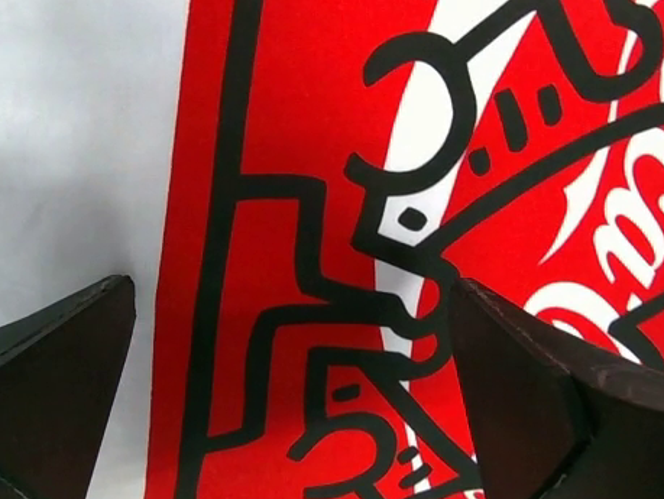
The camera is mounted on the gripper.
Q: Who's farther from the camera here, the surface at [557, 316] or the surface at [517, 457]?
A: The surface at [557, 316].
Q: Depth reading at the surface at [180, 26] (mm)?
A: 123 millimetres.
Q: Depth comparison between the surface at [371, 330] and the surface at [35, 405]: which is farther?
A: The surface at [371, 330].
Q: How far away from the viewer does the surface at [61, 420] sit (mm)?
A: 109 millimetres.
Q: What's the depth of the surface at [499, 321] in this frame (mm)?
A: 110 millimetres.
